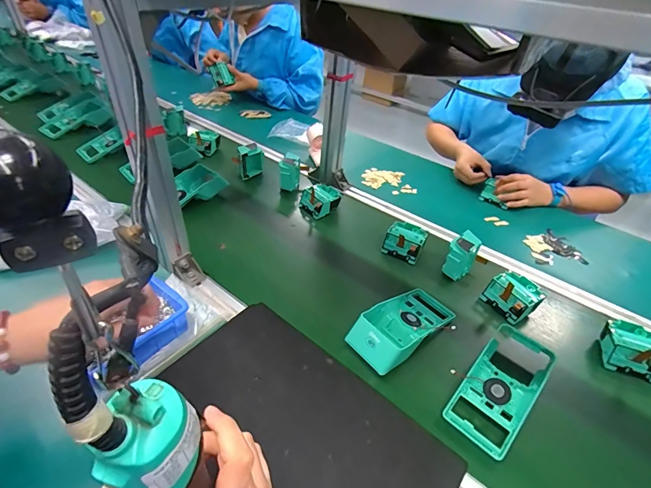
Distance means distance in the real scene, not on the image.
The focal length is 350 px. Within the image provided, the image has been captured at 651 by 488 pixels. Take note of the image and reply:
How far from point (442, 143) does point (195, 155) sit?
2.325ft

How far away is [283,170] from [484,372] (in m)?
0.590

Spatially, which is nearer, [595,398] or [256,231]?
[595,398]

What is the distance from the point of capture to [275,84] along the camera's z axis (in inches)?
49.93

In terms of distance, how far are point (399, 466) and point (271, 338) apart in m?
0.226

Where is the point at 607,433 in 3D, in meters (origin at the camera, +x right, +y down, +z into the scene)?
(0.365, 0.245, 0.462)

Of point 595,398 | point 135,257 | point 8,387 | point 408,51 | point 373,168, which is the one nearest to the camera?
point 135,257

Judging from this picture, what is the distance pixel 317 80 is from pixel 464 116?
21.48 inches

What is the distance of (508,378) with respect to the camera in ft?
1.670

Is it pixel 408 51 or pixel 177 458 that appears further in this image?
pixel 408 51

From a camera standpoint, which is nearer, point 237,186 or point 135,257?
point 135,257

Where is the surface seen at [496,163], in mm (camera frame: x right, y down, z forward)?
(448, -211, 926)

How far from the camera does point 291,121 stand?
44.46 inches

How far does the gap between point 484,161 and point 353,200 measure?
375mm

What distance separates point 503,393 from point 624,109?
74.4 centimetres

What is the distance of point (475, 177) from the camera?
0.921 metres

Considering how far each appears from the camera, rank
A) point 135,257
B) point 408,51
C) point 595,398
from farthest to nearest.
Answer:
point 595,398
point 408,51
point 135,257

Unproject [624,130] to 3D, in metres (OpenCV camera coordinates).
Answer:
(0.694, -0.265, 0.824)

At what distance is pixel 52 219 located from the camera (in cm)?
8.3

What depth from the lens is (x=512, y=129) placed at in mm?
937

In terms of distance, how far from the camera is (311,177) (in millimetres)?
938

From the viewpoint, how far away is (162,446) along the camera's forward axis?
0.148m

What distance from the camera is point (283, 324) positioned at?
1.733ft
